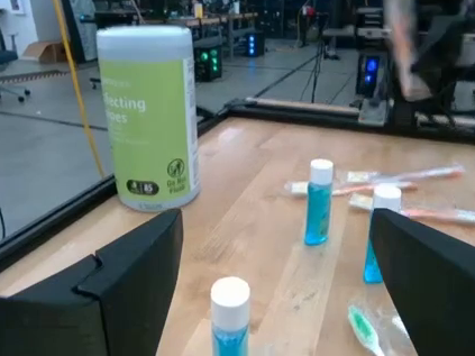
Operator: Which of the image's two halves, right or left, should you print if you want the toothbrush at <365, 332> out of the print?
Robot: left
Operator: Starting at the toothbrush at <365, 332> in the picture, which horizontal direction leads toward the white cap at <230, 288>, right or left?
Robot: left
